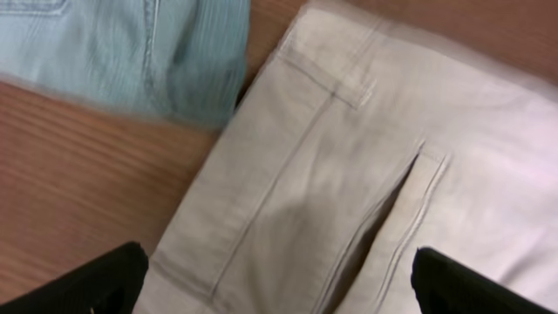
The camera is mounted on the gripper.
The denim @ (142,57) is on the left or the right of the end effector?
Left.

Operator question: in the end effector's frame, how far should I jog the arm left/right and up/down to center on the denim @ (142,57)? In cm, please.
Left by 6.7 cm, then up by 5.6 cm.

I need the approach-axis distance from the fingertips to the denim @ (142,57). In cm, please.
Roughly 7.5 cm.

